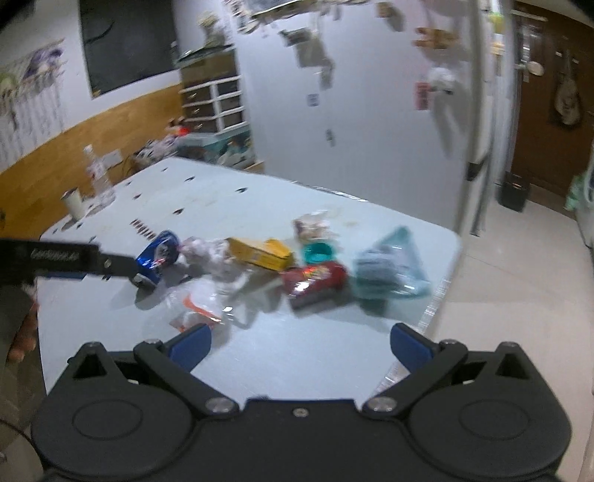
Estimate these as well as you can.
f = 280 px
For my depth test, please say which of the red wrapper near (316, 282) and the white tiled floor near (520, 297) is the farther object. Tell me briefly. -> The farther one is the white tiled floor.
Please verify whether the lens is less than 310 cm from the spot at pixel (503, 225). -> Yes
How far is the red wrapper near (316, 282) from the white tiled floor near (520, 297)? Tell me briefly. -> It comes to 143.4 cm.
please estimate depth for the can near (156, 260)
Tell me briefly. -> Depth: 40.4 cm.
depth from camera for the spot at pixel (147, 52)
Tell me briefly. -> It's about 124.1 cm away.
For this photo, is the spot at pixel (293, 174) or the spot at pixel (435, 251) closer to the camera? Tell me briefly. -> The spot at pixel (435, 251) is nearer.
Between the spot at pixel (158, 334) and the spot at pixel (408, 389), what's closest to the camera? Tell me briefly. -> The spot at pixel (408, 389) is in front.
